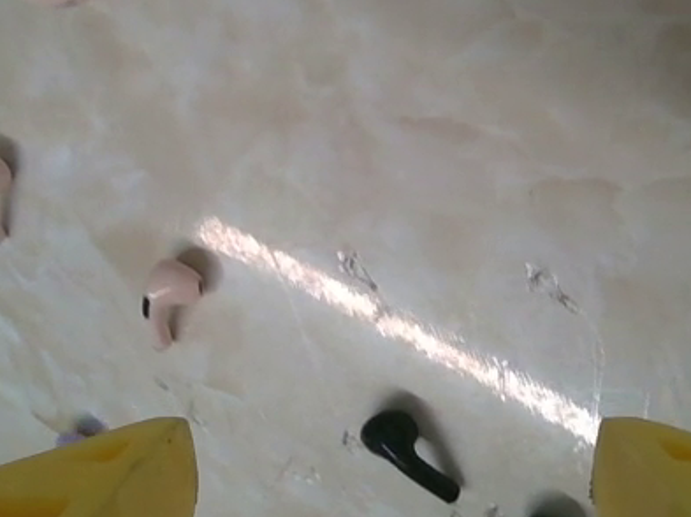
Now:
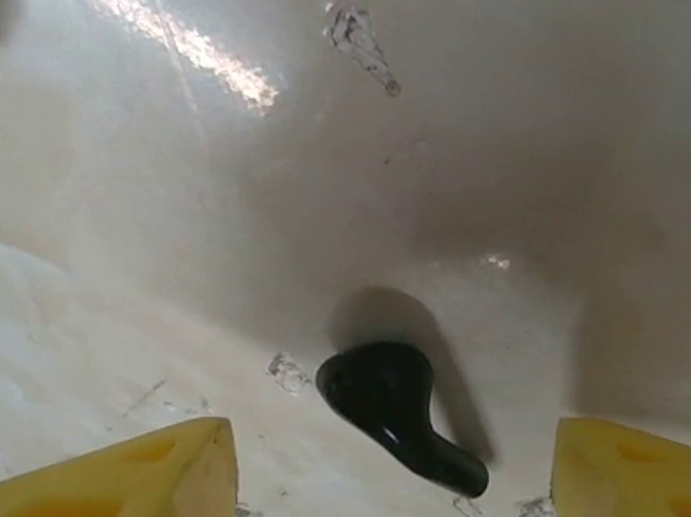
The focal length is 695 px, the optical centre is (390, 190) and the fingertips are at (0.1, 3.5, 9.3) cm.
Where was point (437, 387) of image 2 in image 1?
[425, 438]
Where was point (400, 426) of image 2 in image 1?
[399, 454]
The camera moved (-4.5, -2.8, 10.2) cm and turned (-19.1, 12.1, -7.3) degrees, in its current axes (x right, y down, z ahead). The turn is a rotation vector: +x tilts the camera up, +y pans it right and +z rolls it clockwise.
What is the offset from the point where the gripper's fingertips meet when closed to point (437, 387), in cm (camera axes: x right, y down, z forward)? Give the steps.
Match in image 1: (425, 438)
Lens distortion: small
Without the rotation = (425, 438) rotated by (19.1, -12.1, 7.3) degrees = (262, 191)
Disparity in y = 191 - 387 = -196 px
Pixels from centre = 191 - 190 = 1 px
Depth = (focal length * move down - pixels from centre * move ahead) / disparity = (695 * (-2.8) - 1 * 10.2) / (-196) = (-1946 - 10.2) / (-196) = -1956.2 / (-196) = 10.0 cm
Right of the camera = (x - centre x) * depth / focal length = (437 - 390) * 10.0 / 695 = 0.7 cm
Down from the camera = (y - centre y) * depth / focal length = (387 - 190) * 10.0 / 695 = 2.8 cm
Offset = (right, down, depth) - fingertips = (0.7, 2.8, 10.0) - (0.1, 3.5, 9.3) = (0.6, -0.7, 0.7) cm
Between the fingers? maybe
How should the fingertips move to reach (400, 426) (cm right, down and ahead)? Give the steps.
Match in image 1: (399, 454)
Lens distortion: small
Without the rotation = (399, 454) rotated by (19.1, -12.1, 7.3) degrees = (236, 203)
Disparity in y = 203 - 426 = -223 px
Pixels from centre = 203 - 190 = 13 px
Depth = (focal length * move down - pixels from centre * move ahead) / disparity = (695 * (-2.8) - 13 * 10.2) / (-223) = (-1946 - 132.6) / (-223) = -2078.6 / (-223) = 9.3 cm
Right of the camera = (x - centre x) * depth / focal length = (400 - 390) * 9.3 / 695 = 0.1 cm
Down from the camera = (y - centre y) * depth / focal length = (426 - 190) * 9.3 / 695 = 3.2 cm
Offset = (right, down, depth) - fingertips = (0.1, 3.2, 9.3) - (0.1, 3.5, 9.3) = (0.0, -0.3, 0.0) cm
Between the fingers? yes
